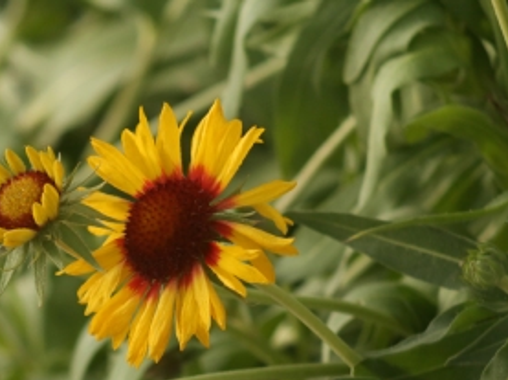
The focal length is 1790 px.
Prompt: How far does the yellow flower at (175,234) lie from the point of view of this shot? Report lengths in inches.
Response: It's roughly 16.0 inches from the lens.

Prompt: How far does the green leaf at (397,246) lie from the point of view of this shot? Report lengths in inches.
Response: It's roughly 17.7 inches from the lens.

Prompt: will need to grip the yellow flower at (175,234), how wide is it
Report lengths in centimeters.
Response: It measures about 6.2 centimeters.

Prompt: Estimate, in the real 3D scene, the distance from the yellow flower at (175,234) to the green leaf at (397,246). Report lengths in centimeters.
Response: Somewhere around 7.3 centimeters.

